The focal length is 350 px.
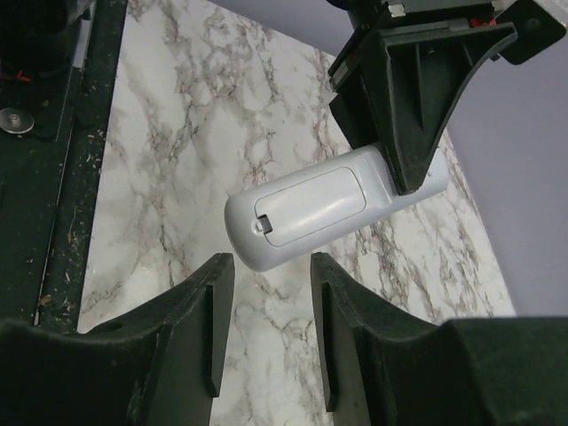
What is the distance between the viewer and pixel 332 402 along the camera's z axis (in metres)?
0.09

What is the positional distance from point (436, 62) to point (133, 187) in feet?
1.03

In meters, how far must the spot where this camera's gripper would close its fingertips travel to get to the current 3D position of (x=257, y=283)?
0.26

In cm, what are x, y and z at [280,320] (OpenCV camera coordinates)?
(-0.7, 12.1, 39.7)

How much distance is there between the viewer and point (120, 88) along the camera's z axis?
420 mm

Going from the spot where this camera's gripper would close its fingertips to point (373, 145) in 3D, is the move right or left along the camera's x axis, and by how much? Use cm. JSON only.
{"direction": "right", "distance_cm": 5.8}

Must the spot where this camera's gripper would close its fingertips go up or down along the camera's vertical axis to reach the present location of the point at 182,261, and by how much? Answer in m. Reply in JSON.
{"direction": "down", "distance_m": 0.030}

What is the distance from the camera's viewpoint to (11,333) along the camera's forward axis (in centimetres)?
3.4

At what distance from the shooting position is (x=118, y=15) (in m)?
0.47

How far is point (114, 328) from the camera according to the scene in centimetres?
7.1

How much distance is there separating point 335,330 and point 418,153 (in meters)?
0.15

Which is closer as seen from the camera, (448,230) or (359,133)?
(359,133)

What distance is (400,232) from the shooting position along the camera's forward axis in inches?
22.58

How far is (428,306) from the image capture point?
1.740 feet

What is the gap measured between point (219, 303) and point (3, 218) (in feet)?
0.98

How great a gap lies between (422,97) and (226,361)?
29.6 cm

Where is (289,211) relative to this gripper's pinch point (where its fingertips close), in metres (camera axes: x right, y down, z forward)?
(0.008, -0.021, 0.035)

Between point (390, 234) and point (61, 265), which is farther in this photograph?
point (390, 234)

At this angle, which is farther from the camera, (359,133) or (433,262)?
(433,262)

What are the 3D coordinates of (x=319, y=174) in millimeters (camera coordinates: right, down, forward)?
(19, -22, 193)

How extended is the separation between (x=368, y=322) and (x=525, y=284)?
73.0 cm

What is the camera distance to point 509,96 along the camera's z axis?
2.354ft

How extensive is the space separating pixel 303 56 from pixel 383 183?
1.741 feet

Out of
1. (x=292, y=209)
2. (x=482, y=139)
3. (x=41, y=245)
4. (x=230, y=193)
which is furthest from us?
(x=482, y=139)

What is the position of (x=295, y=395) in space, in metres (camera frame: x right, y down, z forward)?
(0.009, 0.192, 0.369)

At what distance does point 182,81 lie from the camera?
18.69 inches

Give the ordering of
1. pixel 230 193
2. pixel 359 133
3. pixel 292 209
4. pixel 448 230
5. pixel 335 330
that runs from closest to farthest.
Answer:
pixel 335 330 → pixel 292 209 → pixel 359 133 → pixel 230 193 → pixel 448 230
